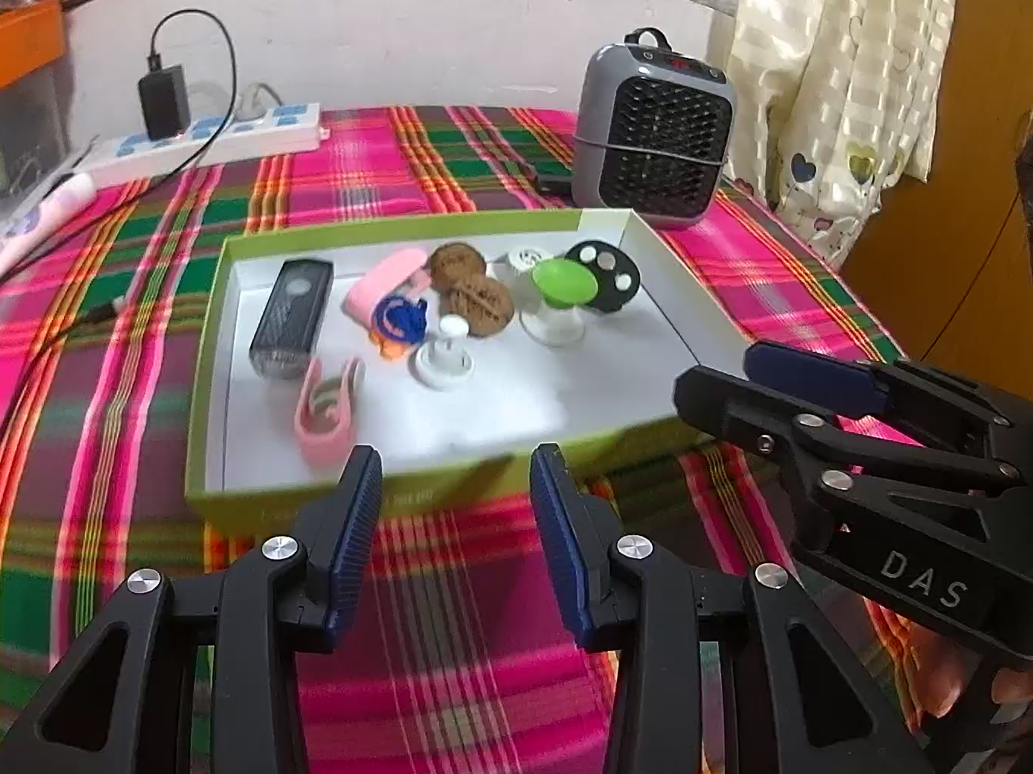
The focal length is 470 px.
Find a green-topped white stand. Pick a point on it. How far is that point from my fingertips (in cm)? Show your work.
Where the fingertips would meet: pixel (453, 460), depth ≈ 13.1 cm
Green-topped white stand: pixel (562, 296), depth ≈ 21.3 cm
Forward = object depth - fingertip depth = 21.3 - 13.1 = 8.2 cm
Right of the fingertips ≈ 5.0 cm
Down from the fingertips ≈ -5.4 cm
Total distance = √(forward² + right² + down²) = √(8.2² + 5.0² + (-5.4)²) = 11.0 cm
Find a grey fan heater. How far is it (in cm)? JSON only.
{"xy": [653, 140], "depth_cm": 27.0}
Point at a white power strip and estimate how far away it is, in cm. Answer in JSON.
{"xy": [246, 144], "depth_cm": 35.7}
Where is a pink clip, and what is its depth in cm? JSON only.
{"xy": [324, 411], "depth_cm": 17.2}
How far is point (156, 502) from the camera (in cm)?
15.0
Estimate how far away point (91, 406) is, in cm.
17.6
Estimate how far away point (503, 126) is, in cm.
45.7
